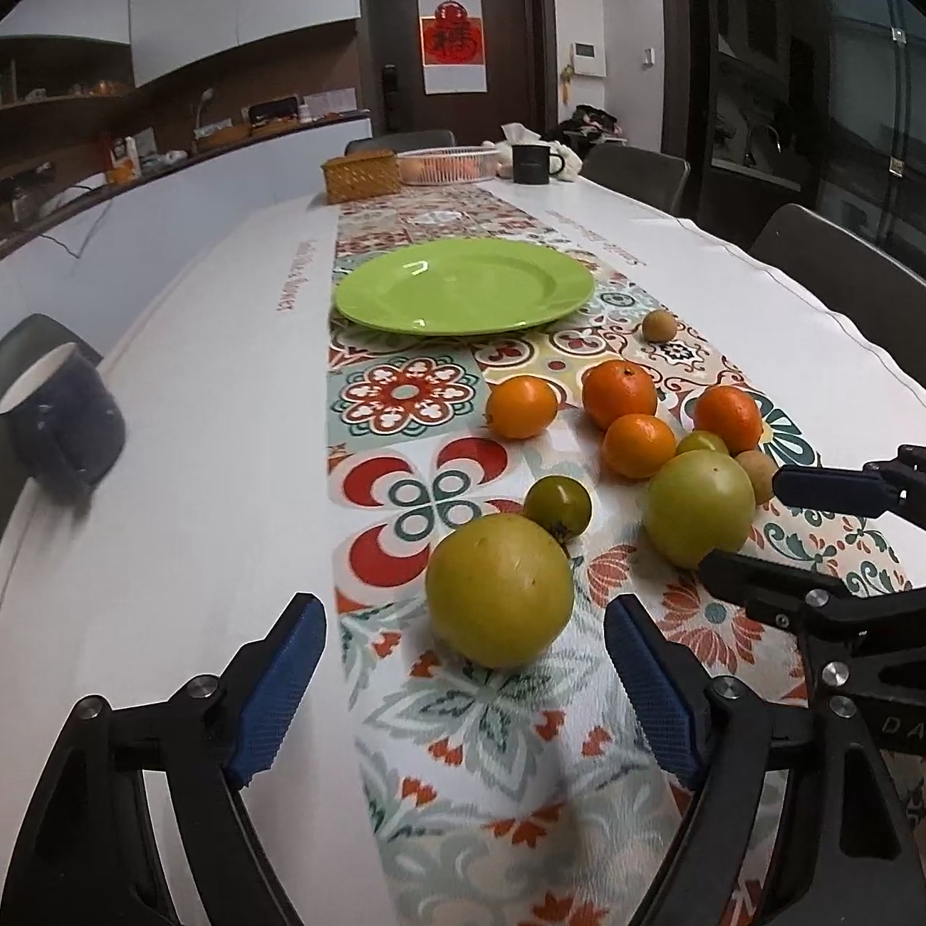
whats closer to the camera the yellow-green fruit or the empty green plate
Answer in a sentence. The nearer to the camera, of the yellow-green fruit and the empty green plate, is the yellow-green fruit.
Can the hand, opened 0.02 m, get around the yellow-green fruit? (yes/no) no
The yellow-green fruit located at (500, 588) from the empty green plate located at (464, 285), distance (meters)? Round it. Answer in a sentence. The yellow-green fruit and the empty green plate sit about 0.32 m from each other.
